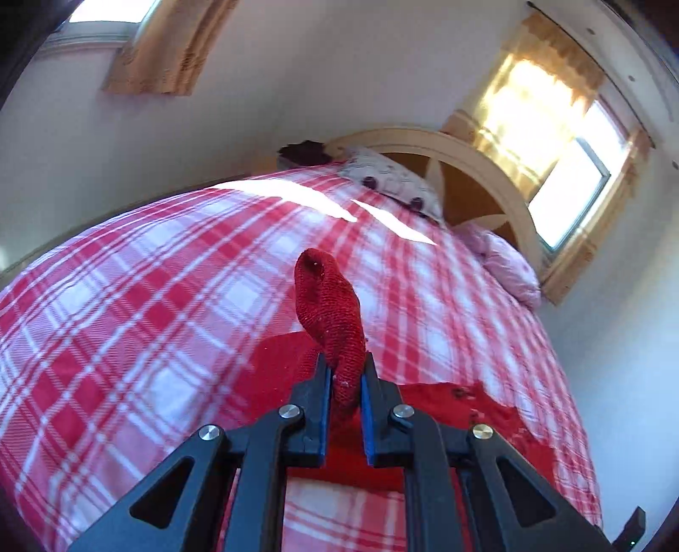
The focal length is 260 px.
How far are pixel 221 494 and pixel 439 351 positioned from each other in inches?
18.33

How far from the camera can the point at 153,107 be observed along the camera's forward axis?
67.0cm

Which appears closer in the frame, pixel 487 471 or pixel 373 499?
pixel 487 471

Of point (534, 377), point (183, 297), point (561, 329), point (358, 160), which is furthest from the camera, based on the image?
point (561, 329)

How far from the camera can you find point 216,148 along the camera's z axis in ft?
4.04

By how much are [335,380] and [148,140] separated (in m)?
1.29

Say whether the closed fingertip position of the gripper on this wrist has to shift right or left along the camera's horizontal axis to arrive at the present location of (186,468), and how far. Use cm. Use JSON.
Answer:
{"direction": "left", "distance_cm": 4.0}

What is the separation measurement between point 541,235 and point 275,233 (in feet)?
6.55

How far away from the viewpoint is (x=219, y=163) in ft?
4.42

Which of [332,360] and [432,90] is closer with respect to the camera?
[332,360]

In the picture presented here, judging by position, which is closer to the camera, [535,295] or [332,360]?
[332,360]

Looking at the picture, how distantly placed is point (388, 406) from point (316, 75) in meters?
1.97

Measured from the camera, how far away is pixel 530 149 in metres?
1.20

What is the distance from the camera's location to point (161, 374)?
0.20m

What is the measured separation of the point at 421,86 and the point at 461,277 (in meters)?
1.31

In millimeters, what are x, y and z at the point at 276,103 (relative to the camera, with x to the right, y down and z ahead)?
(-437, -1264, 1381)

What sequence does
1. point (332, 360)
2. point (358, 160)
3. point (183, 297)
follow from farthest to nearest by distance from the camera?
1. point (358, 160)
2. point (183, 297)
3. point (332, 360)

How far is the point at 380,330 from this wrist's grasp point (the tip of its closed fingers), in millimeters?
300

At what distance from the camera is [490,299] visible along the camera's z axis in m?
0.90

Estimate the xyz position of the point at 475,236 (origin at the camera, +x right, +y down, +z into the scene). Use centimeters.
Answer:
(76.9, -32.5, 134.8)

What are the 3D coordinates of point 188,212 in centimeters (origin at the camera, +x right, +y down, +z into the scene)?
(-26.7, -13.9, 38.5)

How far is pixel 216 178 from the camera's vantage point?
4.663ft

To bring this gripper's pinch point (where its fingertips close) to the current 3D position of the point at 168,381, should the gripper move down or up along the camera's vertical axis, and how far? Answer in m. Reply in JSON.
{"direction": "down", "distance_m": 0.048}

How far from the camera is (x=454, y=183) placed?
1.46 m

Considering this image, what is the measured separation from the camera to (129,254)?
259 mm

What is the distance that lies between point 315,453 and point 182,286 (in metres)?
0.30

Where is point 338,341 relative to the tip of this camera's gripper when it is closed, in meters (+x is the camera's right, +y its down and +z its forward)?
(-0.001, -0.015, -0.022)
